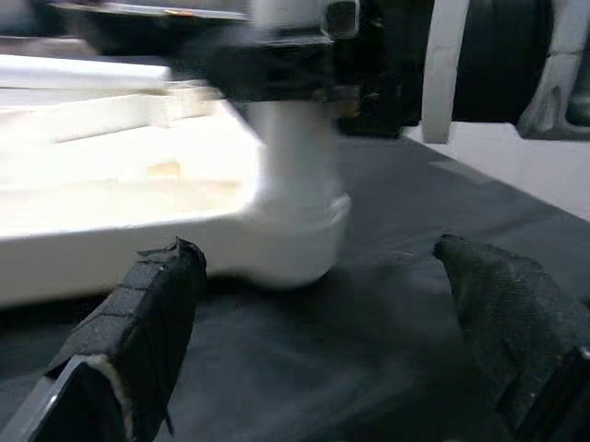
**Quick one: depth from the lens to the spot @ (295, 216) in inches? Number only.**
7.4

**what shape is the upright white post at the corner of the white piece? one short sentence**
It's a round cylinder that flares out wider near the bottom.

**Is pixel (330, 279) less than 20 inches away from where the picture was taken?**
yes

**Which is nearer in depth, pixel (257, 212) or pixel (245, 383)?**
pixel (245, 383)

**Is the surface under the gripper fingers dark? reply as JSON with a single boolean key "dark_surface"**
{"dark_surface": true}

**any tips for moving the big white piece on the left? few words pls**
grip firmly, keep it level

